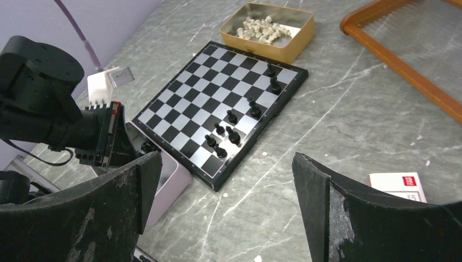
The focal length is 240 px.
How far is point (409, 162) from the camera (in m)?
0.322
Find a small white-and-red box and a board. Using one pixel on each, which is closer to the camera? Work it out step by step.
Small white-and-red box: pixel (400, 184), depth ~ 28.2 cm
Board: pixel (222, 78), depth ~ 51.3 cm
Depths: 28.2 < 51.3
Closer: small white-and-red box
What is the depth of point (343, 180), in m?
0.096
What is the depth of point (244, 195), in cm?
37.4
